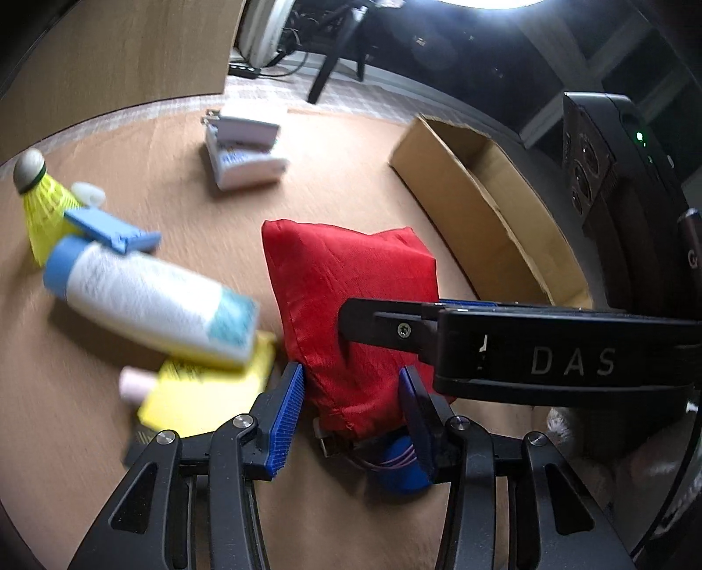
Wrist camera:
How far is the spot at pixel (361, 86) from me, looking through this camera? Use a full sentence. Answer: The image puts the spot at pixel (361, 86) at a depth of 14.2 inches.
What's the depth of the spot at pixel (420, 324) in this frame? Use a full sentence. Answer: As far as I can tell, the spot at pixel (420, 324) is 3.3 inches from the camera.
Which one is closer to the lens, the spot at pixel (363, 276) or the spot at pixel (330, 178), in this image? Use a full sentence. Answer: Of the spot at pixel (363, 276) and the spot at pixel (330, 178), the one in front from the camera's view is the spot at pixel (363, 276).
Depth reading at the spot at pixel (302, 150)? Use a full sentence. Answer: Measured from the camera, the spot at pixel (302, 150) is 9.4 inches away.
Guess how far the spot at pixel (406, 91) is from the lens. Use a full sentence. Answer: The spot at pixel (406, 91) sits 15.4 inches from the camera.
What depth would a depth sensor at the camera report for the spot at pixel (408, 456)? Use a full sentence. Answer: The spot at pixel (408, 456) sits 4.9 inches from the camera.
